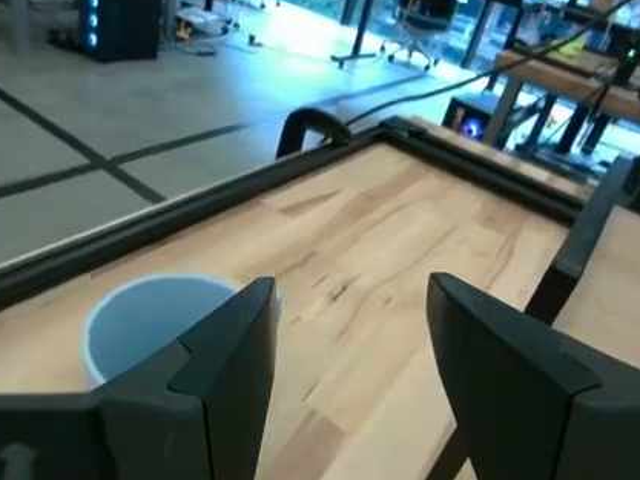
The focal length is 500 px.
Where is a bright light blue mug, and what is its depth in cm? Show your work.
Location: (161, 304)
Edges: (83, 355), (202, 276)
Apparent size = √((202 − 83)² + (355 − 276)²) = 143 px
Physical size ≈ 7.2 cm
Distance from the camera = focal length × physical size / apparent size = 500 × 7.2 / 143 = 25.2 cm
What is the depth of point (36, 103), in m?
2.441
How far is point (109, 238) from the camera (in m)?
0.396
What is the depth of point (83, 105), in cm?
254.6
